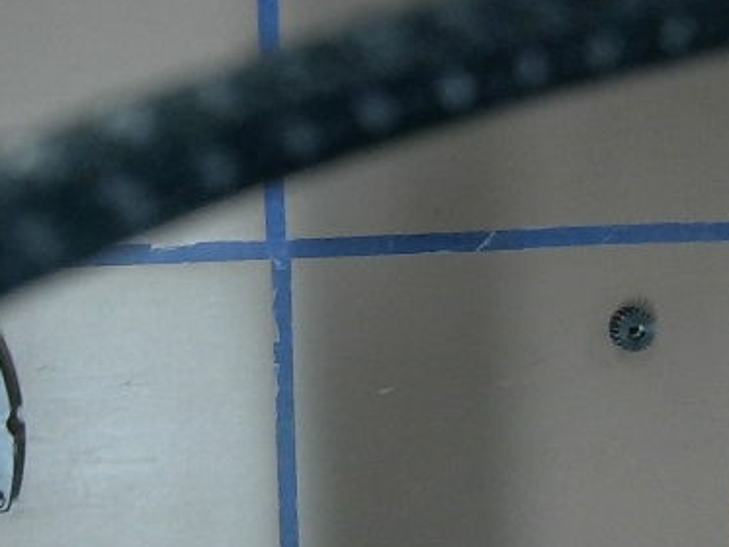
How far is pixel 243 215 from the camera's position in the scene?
0.445m

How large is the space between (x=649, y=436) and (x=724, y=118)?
16.4 centimetres

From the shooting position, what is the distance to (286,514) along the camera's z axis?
46.7cm

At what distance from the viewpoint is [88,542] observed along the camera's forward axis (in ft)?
1.510

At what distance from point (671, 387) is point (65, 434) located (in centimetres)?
31.1

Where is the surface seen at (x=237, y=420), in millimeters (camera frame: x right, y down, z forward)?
(-65, 75, 458)

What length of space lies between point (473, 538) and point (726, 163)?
229 mm

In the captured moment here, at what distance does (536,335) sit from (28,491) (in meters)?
0.272

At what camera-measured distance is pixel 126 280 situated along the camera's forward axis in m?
0.445

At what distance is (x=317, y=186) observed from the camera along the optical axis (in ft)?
1.464

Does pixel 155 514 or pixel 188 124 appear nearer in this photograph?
pixel 188 124

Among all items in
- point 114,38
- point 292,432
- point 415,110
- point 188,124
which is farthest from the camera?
point 292,432

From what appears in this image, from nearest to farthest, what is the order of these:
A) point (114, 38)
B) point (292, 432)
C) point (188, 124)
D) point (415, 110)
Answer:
point (188, 124), point (415, 110), point (114, 38), point (292, 432)

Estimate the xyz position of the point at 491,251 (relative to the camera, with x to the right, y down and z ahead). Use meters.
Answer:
(0.063, -0.011, 0.458)

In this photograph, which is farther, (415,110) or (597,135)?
(597,135)

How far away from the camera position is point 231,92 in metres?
0.216

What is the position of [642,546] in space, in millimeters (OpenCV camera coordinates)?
(146, 144, 484)

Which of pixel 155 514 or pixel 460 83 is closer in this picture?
pixel 460 83

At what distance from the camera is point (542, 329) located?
46.5 cm

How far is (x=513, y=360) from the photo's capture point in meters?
0.466

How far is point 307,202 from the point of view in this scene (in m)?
0.447

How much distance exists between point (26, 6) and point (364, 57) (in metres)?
0.251

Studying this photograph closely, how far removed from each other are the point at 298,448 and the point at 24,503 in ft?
0.472
